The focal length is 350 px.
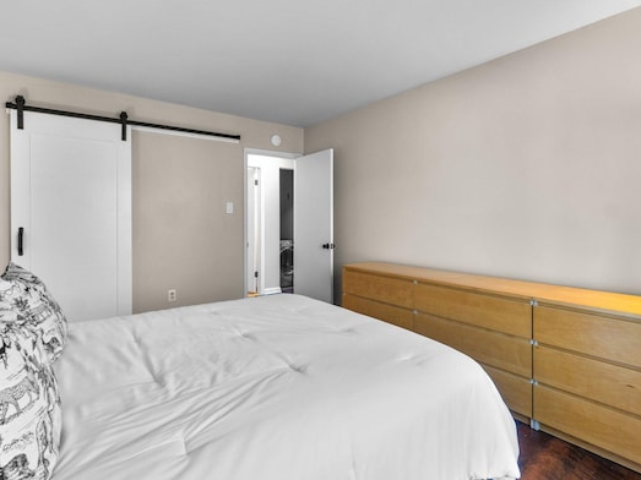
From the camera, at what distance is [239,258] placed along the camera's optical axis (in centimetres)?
417

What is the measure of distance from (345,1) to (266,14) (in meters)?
0.47

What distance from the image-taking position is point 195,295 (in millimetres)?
3861

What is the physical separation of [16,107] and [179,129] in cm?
135

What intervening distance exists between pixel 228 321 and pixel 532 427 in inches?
74.9

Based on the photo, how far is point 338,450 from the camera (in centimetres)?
98

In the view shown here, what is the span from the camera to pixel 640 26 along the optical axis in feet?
6.99

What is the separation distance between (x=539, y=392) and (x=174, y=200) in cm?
348

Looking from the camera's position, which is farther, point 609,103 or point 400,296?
point 400,296

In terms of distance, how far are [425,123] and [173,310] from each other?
2646mm

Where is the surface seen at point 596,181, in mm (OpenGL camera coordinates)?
(1713, 365, -2308)

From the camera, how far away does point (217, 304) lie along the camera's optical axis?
2.20 meters

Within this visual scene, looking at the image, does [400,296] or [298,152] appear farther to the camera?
[298,152]

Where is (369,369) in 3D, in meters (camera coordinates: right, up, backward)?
(0.17, -0.47, -1.30)

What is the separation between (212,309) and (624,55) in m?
2.87

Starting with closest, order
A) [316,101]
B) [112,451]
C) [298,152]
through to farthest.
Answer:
[112,451], [316,101], [298,152]

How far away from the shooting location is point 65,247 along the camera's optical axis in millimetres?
3036

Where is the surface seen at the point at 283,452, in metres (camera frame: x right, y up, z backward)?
(-0.10, -0.54, -0.91)

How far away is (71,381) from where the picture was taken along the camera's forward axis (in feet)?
3.83

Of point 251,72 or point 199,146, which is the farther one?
point 199,146

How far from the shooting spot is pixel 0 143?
2773 millimetres

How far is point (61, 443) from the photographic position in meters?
0.86

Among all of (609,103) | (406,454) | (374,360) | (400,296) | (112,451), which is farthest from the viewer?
(400,296)
